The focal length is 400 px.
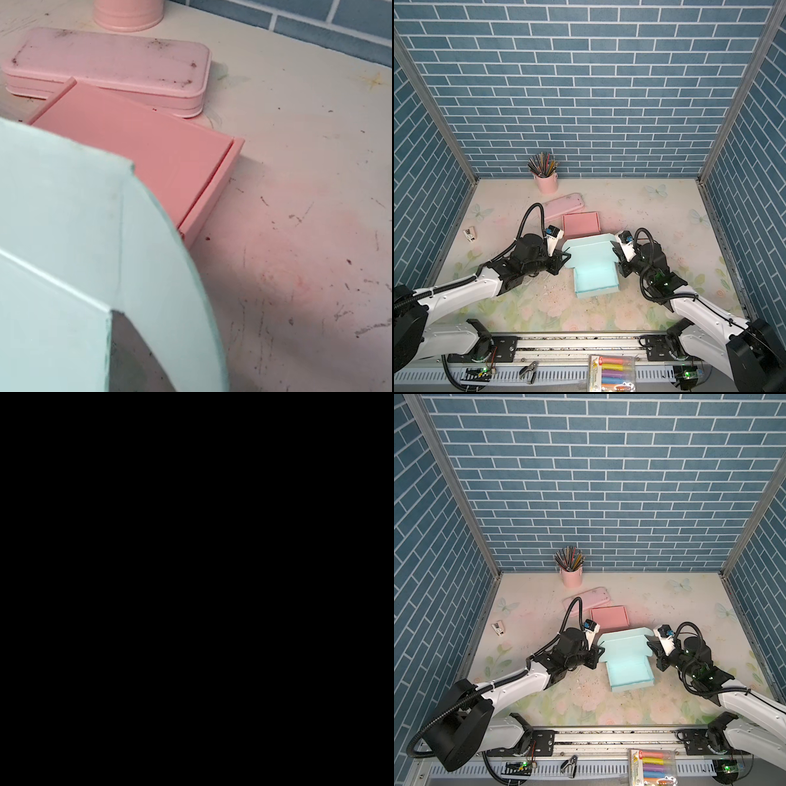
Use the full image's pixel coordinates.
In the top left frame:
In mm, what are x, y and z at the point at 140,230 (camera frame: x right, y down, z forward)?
(-12, 7, 82)

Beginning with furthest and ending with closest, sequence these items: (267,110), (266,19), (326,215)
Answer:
(266,19) > (267,110) > (326,215)

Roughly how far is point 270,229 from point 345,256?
5.1 centimetres

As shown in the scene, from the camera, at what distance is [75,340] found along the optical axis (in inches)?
4.10

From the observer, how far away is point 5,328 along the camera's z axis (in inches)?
4.53

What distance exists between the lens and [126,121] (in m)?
0.31

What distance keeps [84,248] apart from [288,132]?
0.33 meters

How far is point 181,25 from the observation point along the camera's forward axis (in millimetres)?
523

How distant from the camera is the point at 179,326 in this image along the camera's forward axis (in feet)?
0.29

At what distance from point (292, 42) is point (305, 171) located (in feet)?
0.68

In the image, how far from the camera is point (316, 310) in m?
0.28

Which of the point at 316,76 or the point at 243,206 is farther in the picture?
the point at 316,76

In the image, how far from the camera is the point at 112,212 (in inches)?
3.27

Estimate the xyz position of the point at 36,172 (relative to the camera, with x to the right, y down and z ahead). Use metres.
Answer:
(-0.037, -0.005, 0.087)

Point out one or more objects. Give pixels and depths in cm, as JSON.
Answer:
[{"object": "rounded ear", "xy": [175, 315], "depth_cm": 8.8}]

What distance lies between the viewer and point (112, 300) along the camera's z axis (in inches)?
3.68

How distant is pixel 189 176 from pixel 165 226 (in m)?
0.20

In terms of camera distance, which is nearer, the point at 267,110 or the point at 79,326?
the point at 79,326
